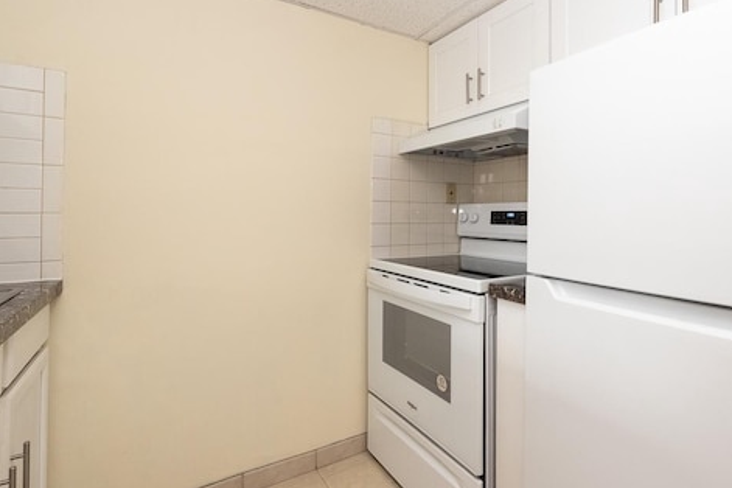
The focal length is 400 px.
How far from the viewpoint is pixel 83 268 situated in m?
1.48

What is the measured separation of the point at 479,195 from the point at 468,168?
16cm

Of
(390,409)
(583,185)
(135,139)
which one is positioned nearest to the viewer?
(583,185)

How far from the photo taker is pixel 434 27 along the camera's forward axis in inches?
74.0

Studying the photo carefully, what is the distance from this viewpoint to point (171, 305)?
1596 mm

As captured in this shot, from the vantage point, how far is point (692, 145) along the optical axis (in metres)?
0.71

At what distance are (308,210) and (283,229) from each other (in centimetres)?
14

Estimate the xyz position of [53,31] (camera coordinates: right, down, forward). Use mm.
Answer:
(-1019, -706, 1392)

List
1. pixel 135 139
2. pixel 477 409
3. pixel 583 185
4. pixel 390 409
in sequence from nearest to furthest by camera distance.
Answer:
1. pixel 583 185
2. pixel 477 409
3. pixel 135 139
4. pixel 390 409

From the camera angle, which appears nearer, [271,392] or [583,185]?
[583,185]

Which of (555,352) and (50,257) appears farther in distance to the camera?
(50,257)

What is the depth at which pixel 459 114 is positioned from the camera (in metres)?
1.88

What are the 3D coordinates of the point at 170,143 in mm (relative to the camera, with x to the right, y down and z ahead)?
(-721, -381, 1555)

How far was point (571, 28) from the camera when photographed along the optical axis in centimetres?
131

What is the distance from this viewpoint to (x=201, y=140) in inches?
62.9

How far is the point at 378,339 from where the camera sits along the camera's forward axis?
1.84 meters

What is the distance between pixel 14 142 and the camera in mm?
1366

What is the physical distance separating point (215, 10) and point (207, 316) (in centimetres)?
121

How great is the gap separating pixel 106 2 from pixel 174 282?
1.01 m

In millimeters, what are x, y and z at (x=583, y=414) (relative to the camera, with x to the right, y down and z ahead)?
(534, 413, 936)

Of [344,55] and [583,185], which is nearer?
[583,185]

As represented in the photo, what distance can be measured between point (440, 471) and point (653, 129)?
4.28 feet

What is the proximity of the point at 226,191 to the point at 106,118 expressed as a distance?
0.45 meters
